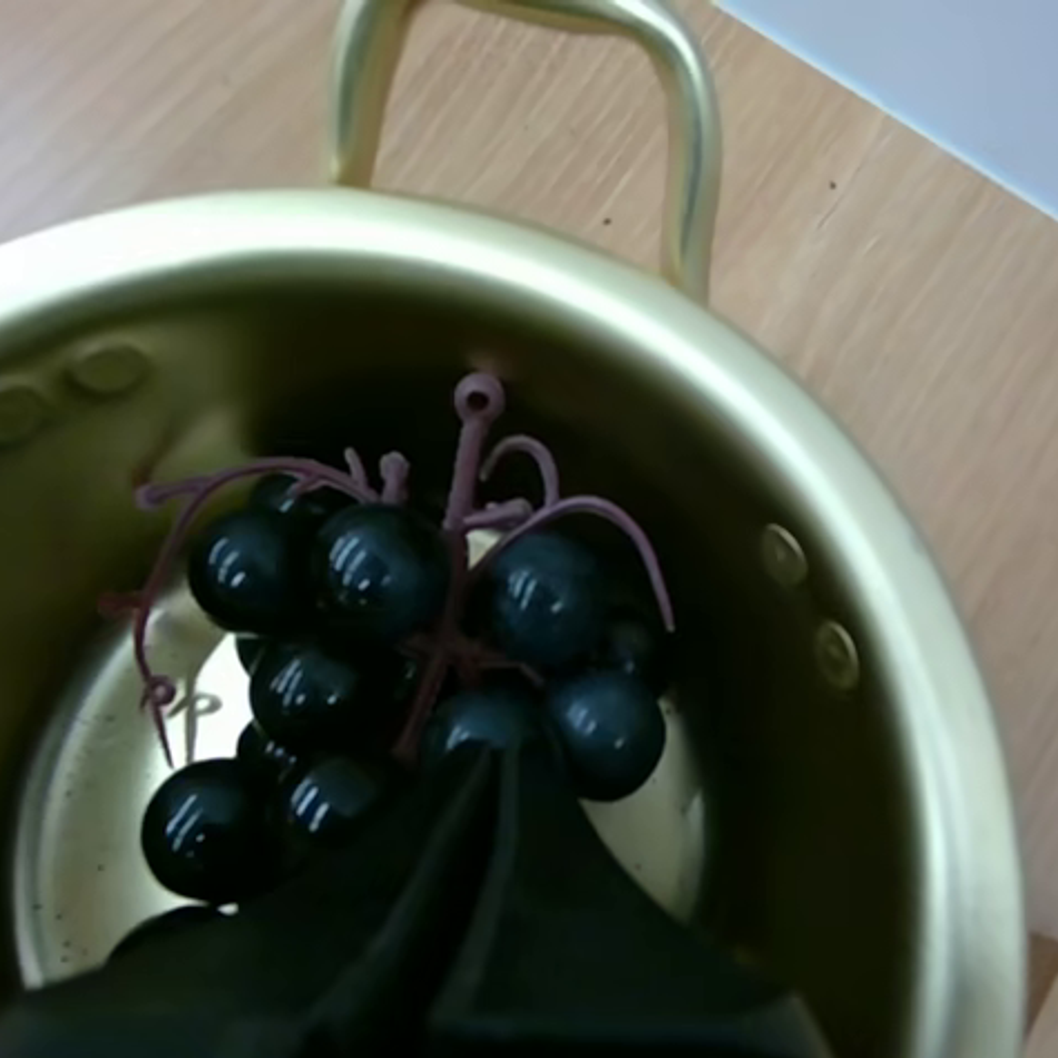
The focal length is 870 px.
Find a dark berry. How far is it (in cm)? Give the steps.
Position in the image: (384, 635)
Opposite edges: (311, 561), (447, 588)
Apparent size = √((447 - 311)² + (588 - 561)²) = 139 px
Actual size ≈ 2.0 cm
Depth = focal length × actual size / apparent size = 870 × 2.0 / 139 = 12.5 cm
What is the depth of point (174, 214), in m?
0.11
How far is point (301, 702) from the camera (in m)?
0.13
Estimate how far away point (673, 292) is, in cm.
11.6
